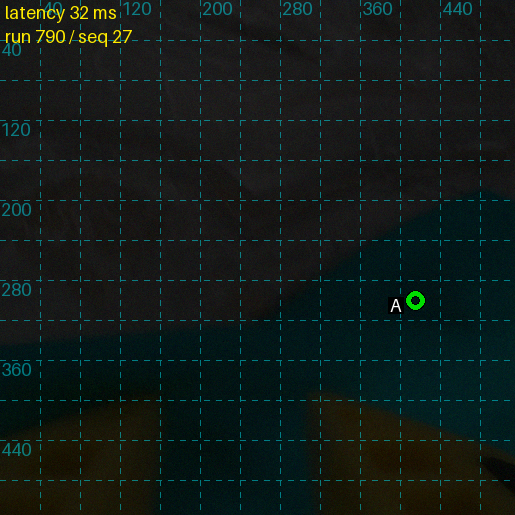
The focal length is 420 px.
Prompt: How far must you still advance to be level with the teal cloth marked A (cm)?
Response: The teal cloth marked A: 7.4 centimetres.

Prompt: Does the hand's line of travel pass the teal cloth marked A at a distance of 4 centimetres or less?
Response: No

